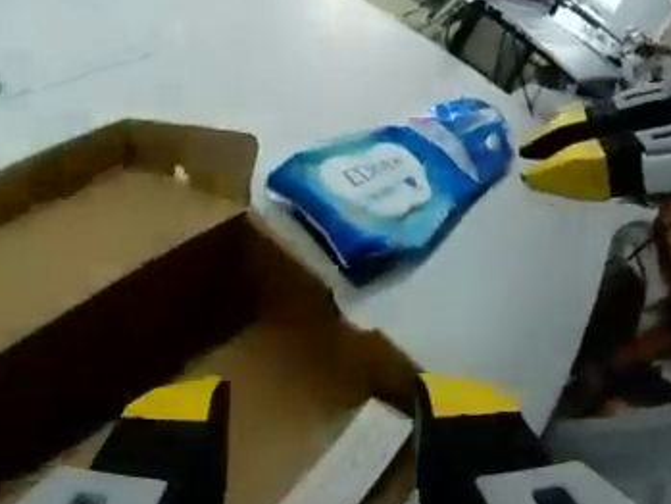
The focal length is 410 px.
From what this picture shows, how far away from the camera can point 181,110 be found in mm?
367

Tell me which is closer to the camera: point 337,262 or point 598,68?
point 337,262

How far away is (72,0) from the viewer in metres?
0.439

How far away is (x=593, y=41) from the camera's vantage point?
1.477 metres

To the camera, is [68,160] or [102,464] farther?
[68,160]

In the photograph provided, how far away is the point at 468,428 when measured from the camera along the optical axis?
3.06 inches

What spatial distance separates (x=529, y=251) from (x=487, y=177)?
0.303 feet

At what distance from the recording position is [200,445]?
77mm

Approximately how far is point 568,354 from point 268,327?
0.278m

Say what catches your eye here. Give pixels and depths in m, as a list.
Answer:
- pale flat strip (318, 503): 0.157 m

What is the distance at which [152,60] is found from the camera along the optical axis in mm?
402

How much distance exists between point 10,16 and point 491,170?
70.4cm

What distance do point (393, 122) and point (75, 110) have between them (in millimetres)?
355

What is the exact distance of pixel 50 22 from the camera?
396 mm

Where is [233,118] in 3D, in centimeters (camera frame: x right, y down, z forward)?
(-10.3, -13.3, 38.2)

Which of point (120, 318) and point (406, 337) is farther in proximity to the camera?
point (406, 337)

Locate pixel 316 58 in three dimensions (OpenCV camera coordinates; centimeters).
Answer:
(-2.5, -25.9, 50.1)

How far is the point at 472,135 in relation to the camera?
15.79 inches
